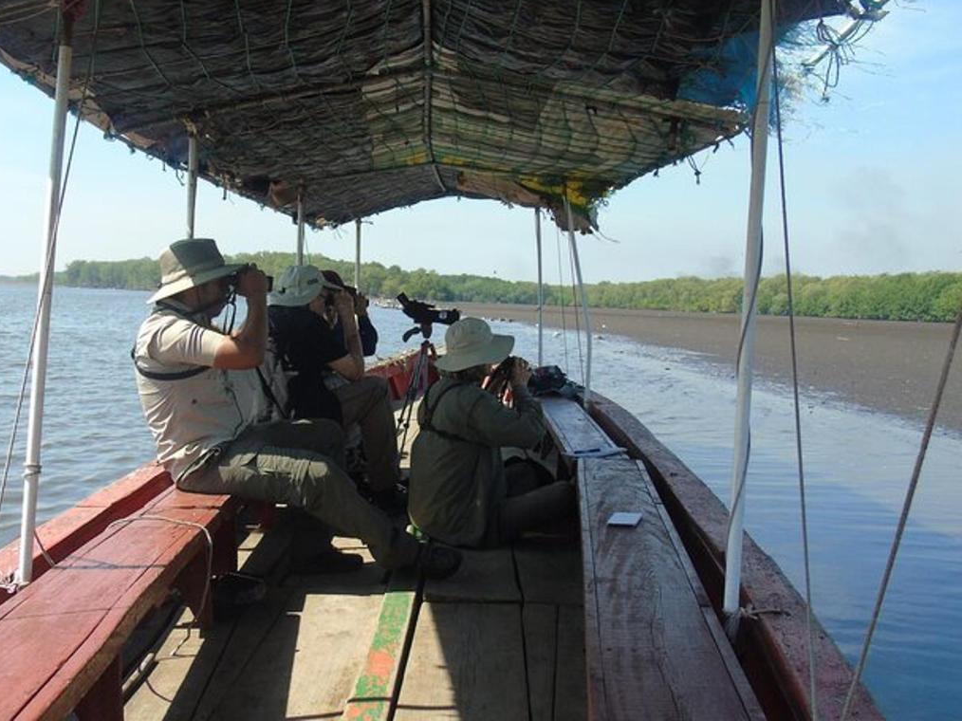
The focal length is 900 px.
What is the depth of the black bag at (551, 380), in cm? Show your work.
Endpoints: (528, 381), (570, 381)
Physical size ≈ 33.9 cm
Apparent size = 570 − 528 = 42 px
Depth = focal length × physical size / apparent size = 900 × 33.9 / 42 = 726.4 cm
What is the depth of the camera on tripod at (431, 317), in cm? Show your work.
Endpoints: (402, 312), (460, 312)
Physical size ≈ 33.2 cm
Apparent size = 460 − 402 = 58 px
Depth = focal length × physical size / apparent size = 900 × 33.2 / 58 = 515.2 cm
